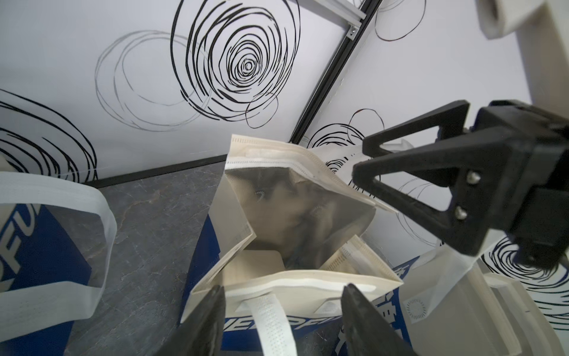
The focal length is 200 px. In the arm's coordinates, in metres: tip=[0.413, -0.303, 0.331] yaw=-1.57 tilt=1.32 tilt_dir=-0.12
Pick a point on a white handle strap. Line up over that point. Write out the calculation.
White handle strap: pixel (269, 316)
Going straight down, the gripper lands at: (252, 319)
Gap right in the picture: about 0.010 m
Gap up in the picture: about 0.001 m
Picture right, in the arm's axes = (cos(yaw), sin(yaw)) = (cos(-1.57), sin(-1.57)) = (0.001, -1.000)
Picture up, in the arm's axes = (-sin(yaw), cos(yaw)) = (1.000, 0.001)
Move = gap right * picture right + gap up * picture up = 0.010 * (0.001, -1.000) + 0.001 * (1.000, 0.001) = (0.001, -0.010) m
Target = tip + move = (0.413, -0.303) + (0.001, -0.010) = (0.414, -0.313) m
Length of the move = sqrt(0.001^2 + (-0.010)^2) = 0.010 m
Lined up to begin with (within 0.02 m)? 0.010 < 0.02, so yes
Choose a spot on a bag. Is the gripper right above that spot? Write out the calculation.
Bag: pixel (58, 309)
Going straight down, the gripper lands at: (252, 319)
Gap right in the picture: about -0.118 m
Gap up in the picture: about 0.007 m
Picture right, in the arm's axes = (cos(yaw), sin(yaw)) = (cos(-1.57), sin(-1.57)) = (0.001, -1.000)
Picture up, in the arm's axes = (-sin(yaw), cos(yaw)) = (1.000, 0.001)
Move = gap right * picture right + gap up * picture up = -0.118 * (0.001, -1.000) + 0.007 * (1.000, 0.001) = (0.007, 0.118) m
Target = tip + move = (0.413, -0.303) + (0.007, 0.118) = (0.420, -0.185) m
Length of the move = sqrt(0.007^2 + 0.118^2) = 0.118 m
Lined up (within 0.02 m)? 0.118 >= 0.02, so no
